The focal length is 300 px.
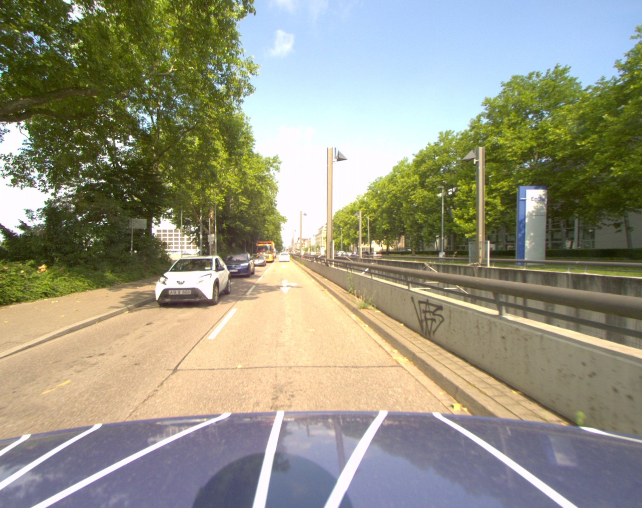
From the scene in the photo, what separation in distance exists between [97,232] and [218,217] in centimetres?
2601

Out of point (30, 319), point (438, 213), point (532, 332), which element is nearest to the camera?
point (532, 332)

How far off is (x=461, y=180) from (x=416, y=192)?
5.58m

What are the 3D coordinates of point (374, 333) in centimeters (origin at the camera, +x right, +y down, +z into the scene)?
(93, 146, 578)

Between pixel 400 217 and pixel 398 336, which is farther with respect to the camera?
pixel 400 217

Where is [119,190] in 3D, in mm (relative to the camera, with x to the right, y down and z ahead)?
(-11353, -3559, 15713)

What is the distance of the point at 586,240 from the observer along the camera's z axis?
49.2m

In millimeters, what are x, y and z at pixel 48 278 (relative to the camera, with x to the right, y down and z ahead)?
(-9223, 835, 9104)

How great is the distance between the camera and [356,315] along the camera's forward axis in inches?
292

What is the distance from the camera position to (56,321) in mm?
6362

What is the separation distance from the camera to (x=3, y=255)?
8780mm

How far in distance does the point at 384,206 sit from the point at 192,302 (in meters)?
57.5

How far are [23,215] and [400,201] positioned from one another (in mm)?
53650

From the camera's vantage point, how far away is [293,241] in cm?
6895

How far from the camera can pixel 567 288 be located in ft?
39.1

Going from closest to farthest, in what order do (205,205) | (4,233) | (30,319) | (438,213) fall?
(30,319) < (4,233) < (205,205) < (438,213)

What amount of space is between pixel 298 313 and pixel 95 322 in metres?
5.03

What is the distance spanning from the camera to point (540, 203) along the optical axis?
23.8m

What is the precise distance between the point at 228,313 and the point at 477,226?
2674 cm

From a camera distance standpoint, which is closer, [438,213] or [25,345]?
[25,345]

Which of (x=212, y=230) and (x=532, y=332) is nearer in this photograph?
(x=532, y=332)

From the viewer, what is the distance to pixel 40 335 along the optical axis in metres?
5.34

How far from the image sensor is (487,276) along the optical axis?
16.1 metres
